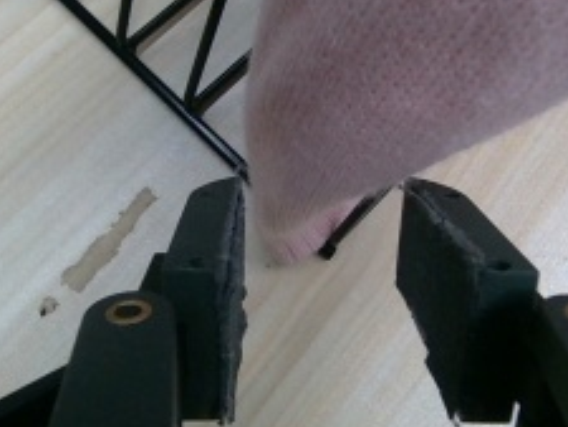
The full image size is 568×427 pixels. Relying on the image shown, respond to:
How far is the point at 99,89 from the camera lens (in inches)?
7.26

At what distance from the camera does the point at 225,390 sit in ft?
0.268

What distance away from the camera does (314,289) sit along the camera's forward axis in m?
0.172

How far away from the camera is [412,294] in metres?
0.105

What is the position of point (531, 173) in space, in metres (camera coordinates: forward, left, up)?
(0.182, -0.082, 0.014)

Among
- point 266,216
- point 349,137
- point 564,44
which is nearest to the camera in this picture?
point 564,44

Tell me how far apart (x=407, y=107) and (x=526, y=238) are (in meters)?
0.122

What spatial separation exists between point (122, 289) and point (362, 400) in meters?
0.080

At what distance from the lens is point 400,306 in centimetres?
17.2

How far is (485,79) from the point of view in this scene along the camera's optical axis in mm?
67

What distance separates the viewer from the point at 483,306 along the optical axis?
0.250 ft

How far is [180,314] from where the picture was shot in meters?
0.076

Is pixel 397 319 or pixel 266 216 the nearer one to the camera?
pixel 266 216

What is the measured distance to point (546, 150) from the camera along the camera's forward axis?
0.184 m

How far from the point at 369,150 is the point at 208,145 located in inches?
4.10

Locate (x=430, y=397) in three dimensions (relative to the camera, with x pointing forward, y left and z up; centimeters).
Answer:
(16.7, -4.4, -5.5)

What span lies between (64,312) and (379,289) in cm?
9.8

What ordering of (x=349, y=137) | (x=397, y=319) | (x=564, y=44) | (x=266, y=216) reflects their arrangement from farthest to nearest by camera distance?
(x=397, y=319), (x=266, y=216), (x=349, y=137), (x=564, y=44)

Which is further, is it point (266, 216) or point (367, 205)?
point (367, 205)

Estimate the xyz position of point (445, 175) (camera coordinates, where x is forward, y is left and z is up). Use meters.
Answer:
(0.181, -0.053, 0.013)

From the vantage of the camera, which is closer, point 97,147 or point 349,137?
point 349,137

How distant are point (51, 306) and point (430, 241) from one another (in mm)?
125

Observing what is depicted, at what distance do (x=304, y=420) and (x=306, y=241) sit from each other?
5.4 centimetres
